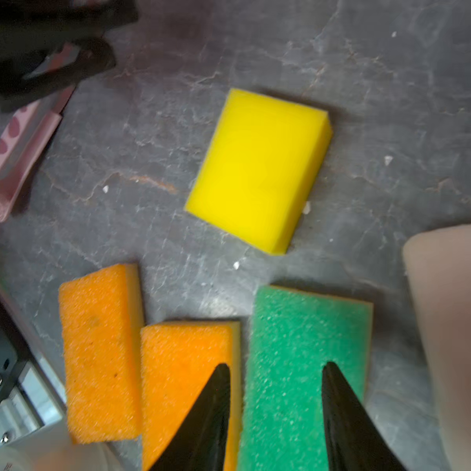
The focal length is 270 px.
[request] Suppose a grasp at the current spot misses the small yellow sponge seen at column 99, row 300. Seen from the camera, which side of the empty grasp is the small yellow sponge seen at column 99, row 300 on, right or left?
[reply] Left
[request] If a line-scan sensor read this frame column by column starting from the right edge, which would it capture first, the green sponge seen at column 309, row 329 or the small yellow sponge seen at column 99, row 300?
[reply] The green sponge
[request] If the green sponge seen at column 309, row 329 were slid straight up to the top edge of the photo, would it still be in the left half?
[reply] No
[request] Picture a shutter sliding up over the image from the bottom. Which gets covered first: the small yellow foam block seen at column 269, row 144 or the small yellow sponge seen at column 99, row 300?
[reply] The small yellow sponge
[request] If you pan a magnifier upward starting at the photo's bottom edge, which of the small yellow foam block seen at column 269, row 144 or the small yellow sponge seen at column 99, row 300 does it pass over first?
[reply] The small yellow sponge
